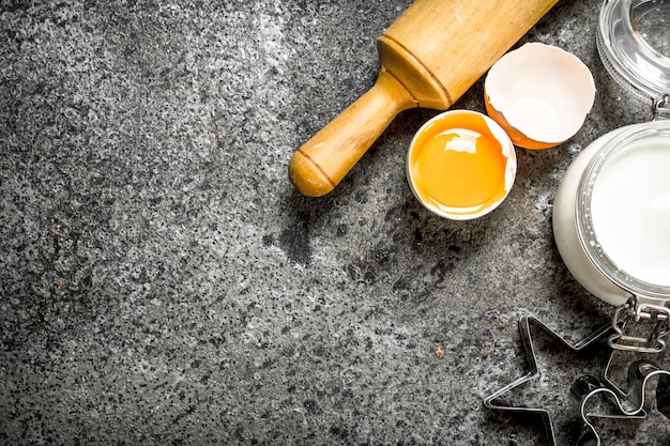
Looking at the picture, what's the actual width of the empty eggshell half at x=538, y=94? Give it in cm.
4.4 centimeters
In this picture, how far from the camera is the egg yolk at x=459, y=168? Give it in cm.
41.2 centimeters
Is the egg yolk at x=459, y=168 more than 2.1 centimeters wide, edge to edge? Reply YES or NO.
YES
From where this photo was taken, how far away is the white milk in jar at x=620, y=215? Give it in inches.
15.4 inches
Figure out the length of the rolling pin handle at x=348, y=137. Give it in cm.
5.6 centimeters
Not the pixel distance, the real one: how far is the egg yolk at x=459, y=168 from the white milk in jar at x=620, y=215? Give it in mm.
65 millimeters
